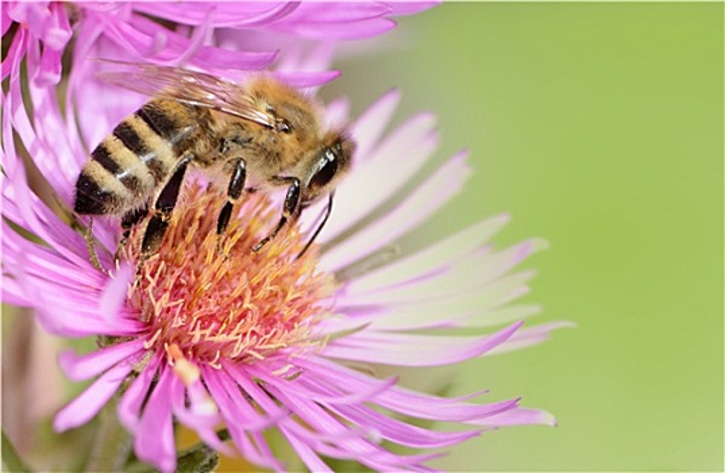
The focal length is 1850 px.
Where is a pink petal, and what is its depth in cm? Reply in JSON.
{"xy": [415, 347], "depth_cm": 9.3}
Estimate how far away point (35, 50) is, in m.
0.08
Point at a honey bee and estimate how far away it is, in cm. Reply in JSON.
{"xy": [209, 141], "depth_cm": 8.2}
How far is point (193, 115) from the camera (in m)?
0.08
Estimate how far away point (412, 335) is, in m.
0.10
